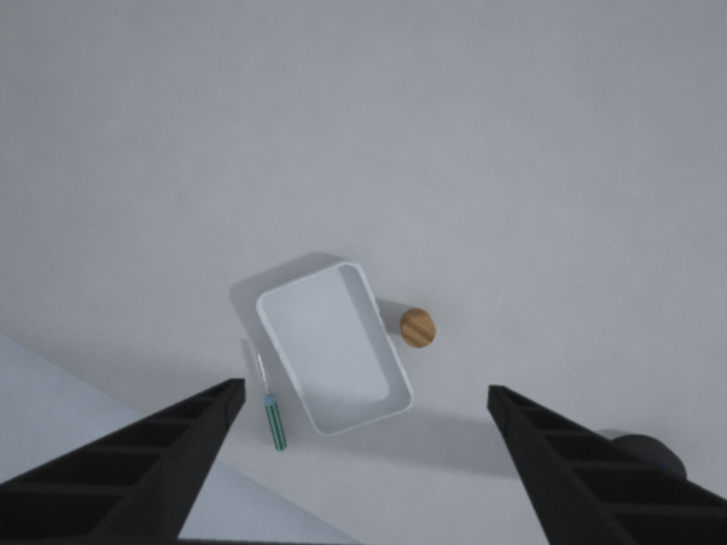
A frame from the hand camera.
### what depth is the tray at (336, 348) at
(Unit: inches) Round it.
Estimated at 15 inches.

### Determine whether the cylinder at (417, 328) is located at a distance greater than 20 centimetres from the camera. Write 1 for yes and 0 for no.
1

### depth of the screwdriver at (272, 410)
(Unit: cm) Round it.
Estimated at 39 centimetres.

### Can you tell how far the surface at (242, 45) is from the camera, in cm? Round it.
Close to 32 centimetres.

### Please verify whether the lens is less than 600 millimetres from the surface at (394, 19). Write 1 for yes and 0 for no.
1

